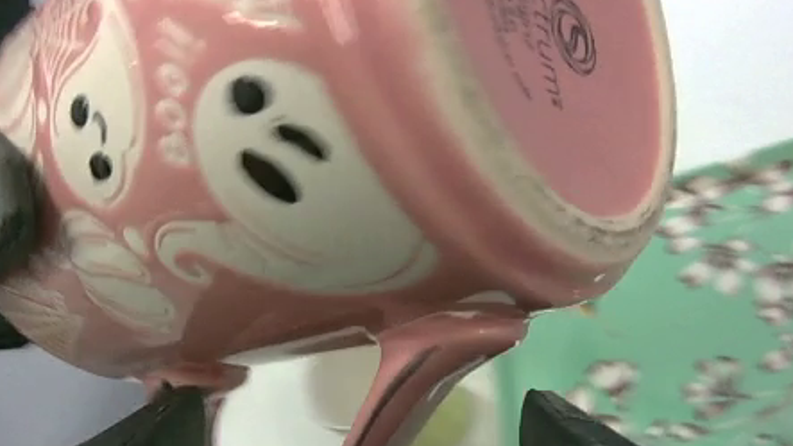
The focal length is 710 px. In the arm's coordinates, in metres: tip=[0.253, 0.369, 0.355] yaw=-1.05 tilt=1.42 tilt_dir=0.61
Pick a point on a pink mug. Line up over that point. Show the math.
Pink mug: pixel (281, 197)
Spot straight below the gripper: (362, 405)
Offset right in the picture: about 0.026 m (measured in the arm's xy plane; from this camera angle, the point appears left of the landing spot)
Offset up in the picture: about 0.000 m
Picture right, in the arm's axes = (cos(yaw), sin(yaw)) = (cos(-1.05), sin(-1.05)) = (0.498, -0.867)
Picture up, in the arm's axes = (-sin(yaw), cos(yaw)) = (0.867, 0.498)
Move = offset right * picture right + offset up * picture up = 0.026 * (0.498, -0.867) + 0.000 * (0.867, 0.498) = (0.013, -0.023) m
Goal = tip + move = (0.253, 0.369) + (0.013, -0.023) = (0.266, 0.346) m
Length of the move = sqrt(0.013^2 + (-0.023)^2) = 0.026 m
Lined up before the move (within 0.02 m)? 0.026 >= 0.02, so no
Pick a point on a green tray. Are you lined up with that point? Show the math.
Green tray: pixel (770, 346)
Spot straight below the gripper: (362, 405)
Offset right in the picture: about 0.092 m
Offset up in the picture: about 0.146 m
Picture right, in the arm's axes = (cos(yaw), sin(yaw)) = (cos(-1.05), sin(-1.05)) = (0.498, -0.867)
Picture up, in the arm's axes = (-sin(yaw), cos(yaw)) = (0.867, 0.498)
Move = offset right * picture right + offset up * picture up = 0.092 * (0.498, -0.867) + 0.146 * (0.867, 0.498) = (0.172, -0.007) m
Goal = tip + move = (0.253, 0.369) + (0.172, -0.007) = (0.425, 0.362) m
Length of the move = sqrt(0.172^2 + (-0.007)^2) = 0.172 m
Lined up (within 0.02 m)? 0.172 >= 0.02, so no
